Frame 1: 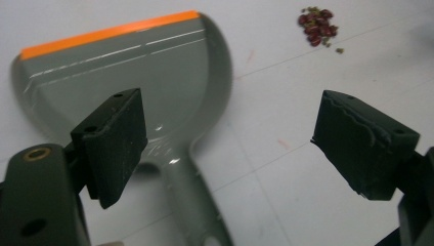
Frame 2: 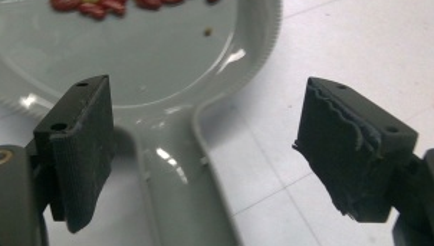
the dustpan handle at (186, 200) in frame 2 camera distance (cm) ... 14.6
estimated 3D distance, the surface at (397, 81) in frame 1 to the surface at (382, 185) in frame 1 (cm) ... 27.2
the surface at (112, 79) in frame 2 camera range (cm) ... 16.6
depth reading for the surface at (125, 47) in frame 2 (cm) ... 17.6
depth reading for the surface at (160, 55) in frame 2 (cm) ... 17.8
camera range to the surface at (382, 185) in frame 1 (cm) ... 7.3
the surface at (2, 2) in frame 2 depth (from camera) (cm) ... 17.2
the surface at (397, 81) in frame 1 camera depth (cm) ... 27.4
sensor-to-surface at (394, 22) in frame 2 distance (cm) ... 22.4
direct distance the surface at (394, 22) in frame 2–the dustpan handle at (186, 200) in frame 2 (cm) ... 18.8
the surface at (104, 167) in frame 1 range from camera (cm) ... 7.0
